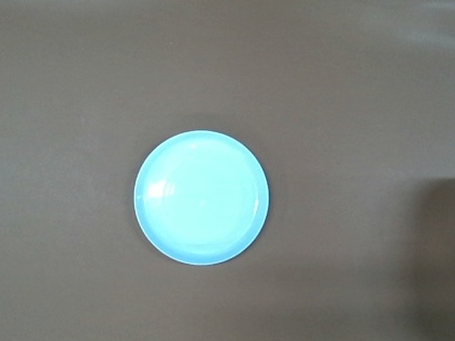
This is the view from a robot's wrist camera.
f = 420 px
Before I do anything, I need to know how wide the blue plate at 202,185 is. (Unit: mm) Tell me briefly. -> The blue plate at 202,185 has a width of 185 mm.
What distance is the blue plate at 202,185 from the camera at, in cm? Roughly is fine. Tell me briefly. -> Along the camera's viewing axis, the blue plate at 202,185 is 59 cm out.
